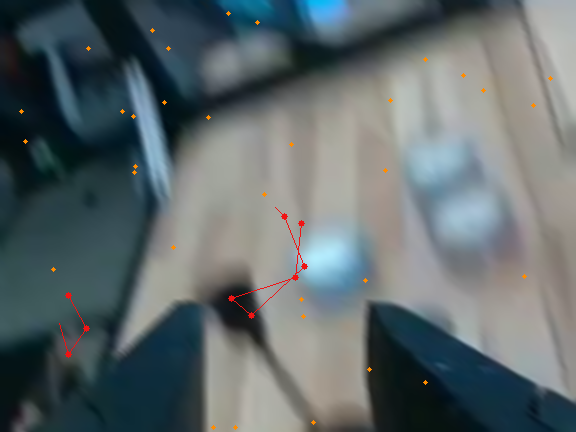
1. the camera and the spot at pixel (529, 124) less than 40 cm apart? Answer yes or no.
no
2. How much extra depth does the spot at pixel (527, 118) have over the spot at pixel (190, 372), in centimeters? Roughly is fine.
54 cm
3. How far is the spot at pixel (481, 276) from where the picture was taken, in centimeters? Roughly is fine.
52 cm
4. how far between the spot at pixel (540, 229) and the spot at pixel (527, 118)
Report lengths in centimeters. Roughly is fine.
14 cm
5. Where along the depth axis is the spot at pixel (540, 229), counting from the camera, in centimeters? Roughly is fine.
53 cm
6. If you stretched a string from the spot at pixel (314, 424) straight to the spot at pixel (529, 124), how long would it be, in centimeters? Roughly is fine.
32 cm
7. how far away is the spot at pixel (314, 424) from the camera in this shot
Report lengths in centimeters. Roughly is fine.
48 cm
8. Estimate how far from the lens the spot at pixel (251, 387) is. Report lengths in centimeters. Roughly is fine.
53 cm
